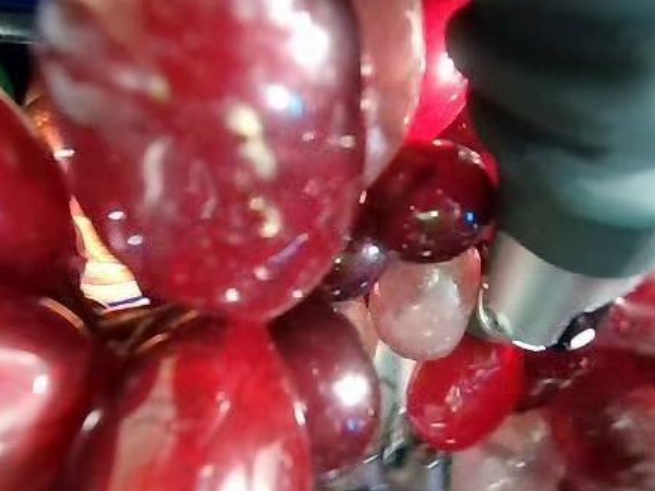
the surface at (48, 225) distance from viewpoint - 67 mm
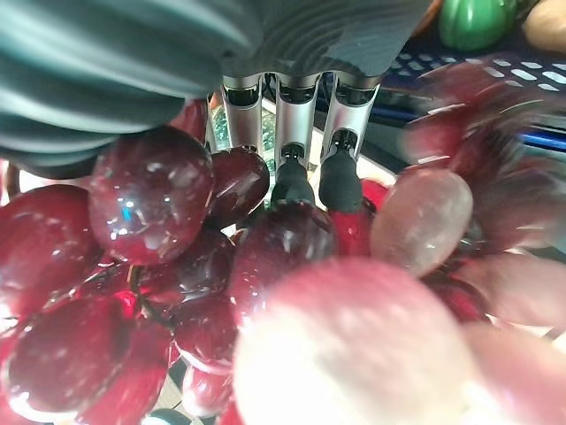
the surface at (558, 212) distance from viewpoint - 105 mm
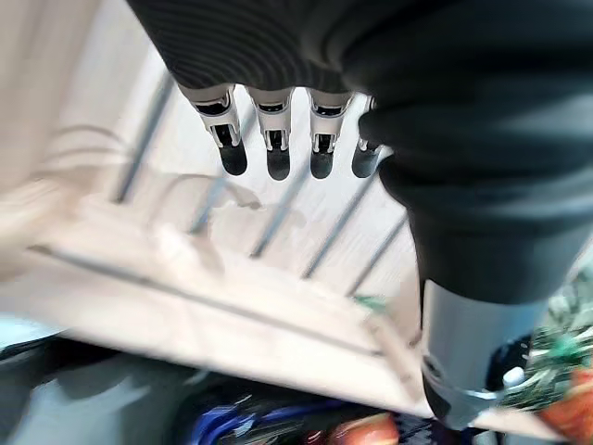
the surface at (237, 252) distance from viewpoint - 306 mm
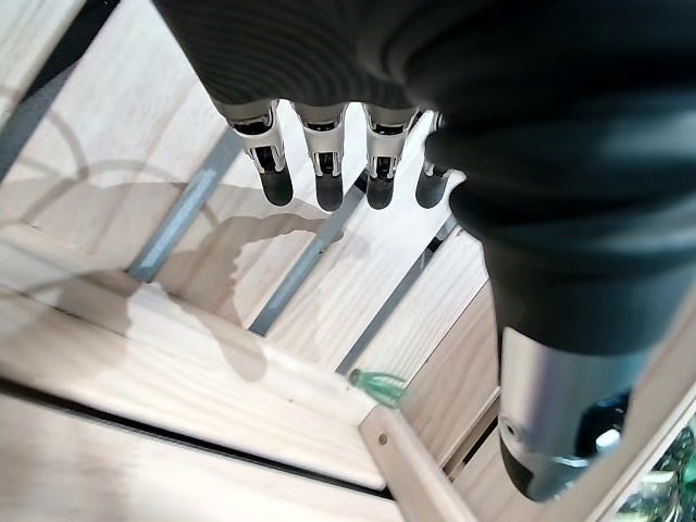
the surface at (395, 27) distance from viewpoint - 49 mm
